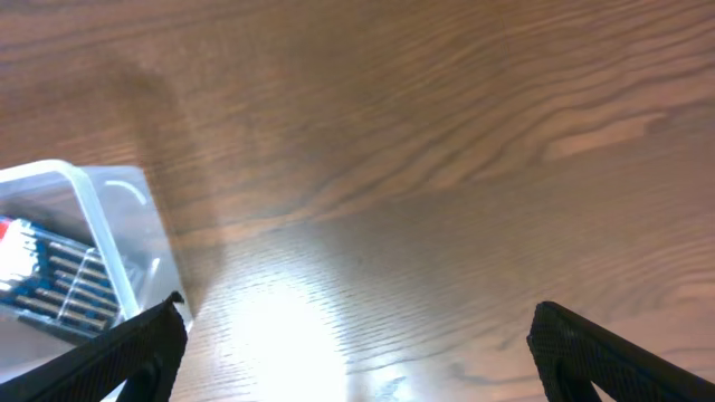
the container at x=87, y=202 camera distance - 22.9 cm
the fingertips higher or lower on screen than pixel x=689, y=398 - higher
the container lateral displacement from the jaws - left by 17.1 cm
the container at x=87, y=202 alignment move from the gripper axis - left by 17.1 cm, down by 2.6 cm
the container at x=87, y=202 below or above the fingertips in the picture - above
